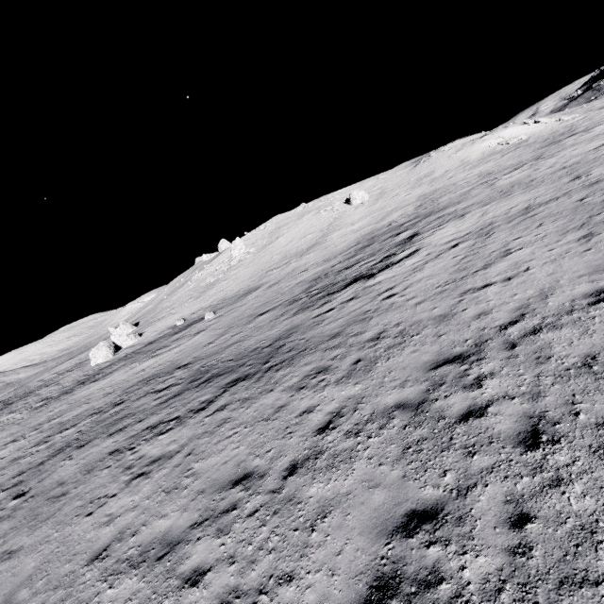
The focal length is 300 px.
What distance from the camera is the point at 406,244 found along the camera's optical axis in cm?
2139

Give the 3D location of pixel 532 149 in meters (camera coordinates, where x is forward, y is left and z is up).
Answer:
(34.25, -26.17, 17.29)

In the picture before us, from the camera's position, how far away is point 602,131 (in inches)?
1094

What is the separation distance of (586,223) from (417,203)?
2604cm

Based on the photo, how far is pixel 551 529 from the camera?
3684mm

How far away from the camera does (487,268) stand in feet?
38.4

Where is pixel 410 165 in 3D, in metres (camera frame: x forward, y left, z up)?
(59.03, -21.12, 26.66)

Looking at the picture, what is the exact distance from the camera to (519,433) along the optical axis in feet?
16.4

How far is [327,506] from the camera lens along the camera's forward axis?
17.6 ft

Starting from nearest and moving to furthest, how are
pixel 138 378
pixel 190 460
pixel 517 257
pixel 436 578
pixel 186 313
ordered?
pixel 436 578, pixel 190 460, pixel 517 257, pixel 138 378, pixel 186 313

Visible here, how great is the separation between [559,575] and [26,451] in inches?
928

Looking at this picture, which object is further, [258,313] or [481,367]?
[258,313]

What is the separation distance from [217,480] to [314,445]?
8.52 ft

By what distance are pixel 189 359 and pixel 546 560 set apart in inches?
759

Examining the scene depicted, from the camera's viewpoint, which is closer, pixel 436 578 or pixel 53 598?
pixel 436 578

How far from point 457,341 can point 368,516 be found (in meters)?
5.19

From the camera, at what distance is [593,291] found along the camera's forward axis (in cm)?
759

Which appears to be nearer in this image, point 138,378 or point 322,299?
point 322,299

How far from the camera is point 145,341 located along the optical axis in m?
36.8

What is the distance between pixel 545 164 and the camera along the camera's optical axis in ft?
83.1

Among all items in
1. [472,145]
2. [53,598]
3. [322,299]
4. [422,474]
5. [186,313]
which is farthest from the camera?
[472,145]

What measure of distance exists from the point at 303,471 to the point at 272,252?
4448 cm

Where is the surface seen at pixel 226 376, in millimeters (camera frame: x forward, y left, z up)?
(13680, 3399, -3356)
